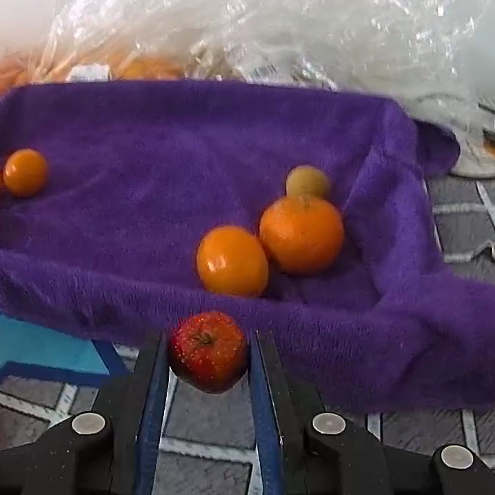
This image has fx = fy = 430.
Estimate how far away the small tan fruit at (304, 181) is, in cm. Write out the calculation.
True size ≈ 2.5 cm
Endpoints: (286, 180), (330, 183)
Apparent size = √((330 - 286)² + (183 - 180)²) = 44 px
Distance from the camera = focal length × true size / apparent size = 430 × 2.5 / 44 = 24.4 cm
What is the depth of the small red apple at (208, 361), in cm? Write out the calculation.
True size ≈ 2.3 cm
Endpoints: (208, 311), (208, 392)
Apparent size = 392 - 311 = 81 px
Distance from the camera = focal length × true size / apparent size = 430 × 2.3 / 81 = 12.2 cm
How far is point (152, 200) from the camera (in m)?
0.26
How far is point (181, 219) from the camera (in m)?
0.24
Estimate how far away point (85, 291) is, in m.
0.17
